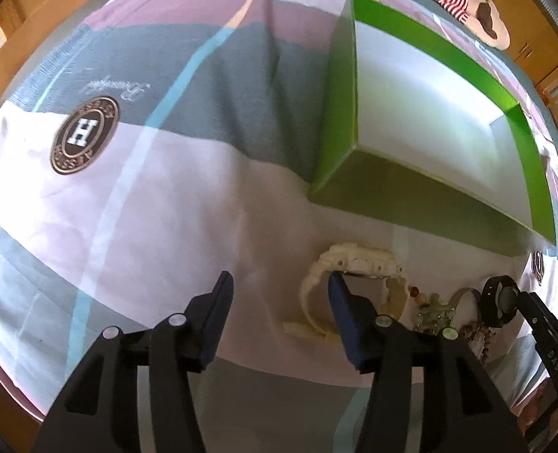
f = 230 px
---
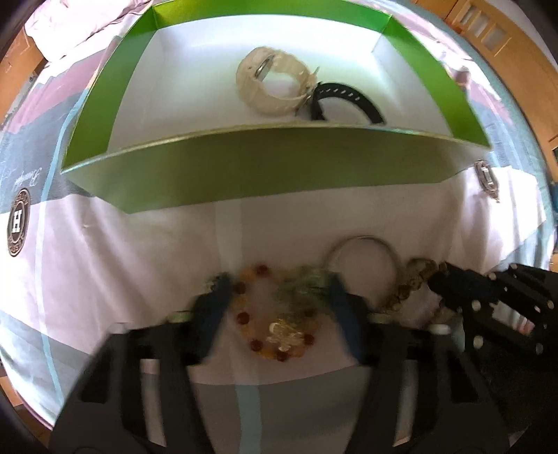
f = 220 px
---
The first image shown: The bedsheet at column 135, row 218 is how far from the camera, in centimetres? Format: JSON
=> {"value_cm": 13.5}
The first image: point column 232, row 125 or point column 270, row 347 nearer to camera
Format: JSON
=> {"value": "point column 270, row 347"}
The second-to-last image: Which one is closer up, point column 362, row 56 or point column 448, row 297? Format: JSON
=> {"value": "point column 448, row 297"}
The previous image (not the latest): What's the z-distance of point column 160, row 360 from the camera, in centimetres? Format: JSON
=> {"value_cm": 5.4}
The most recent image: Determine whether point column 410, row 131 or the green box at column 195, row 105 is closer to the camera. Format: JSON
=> {"value": "point column 410, row 131"}
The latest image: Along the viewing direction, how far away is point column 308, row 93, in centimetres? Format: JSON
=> {"value_cm": 14.3}
